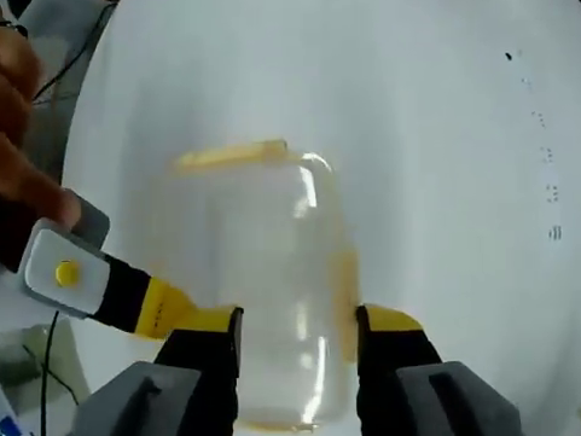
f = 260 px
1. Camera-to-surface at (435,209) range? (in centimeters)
I'd say 19 centimetres.
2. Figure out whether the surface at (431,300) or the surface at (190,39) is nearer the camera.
Going with the surface at (431,300).
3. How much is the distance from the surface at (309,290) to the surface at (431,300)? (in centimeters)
Straight line: 11 centimetres.
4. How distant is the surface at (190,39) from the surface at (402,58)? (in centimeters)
~24 centimetres
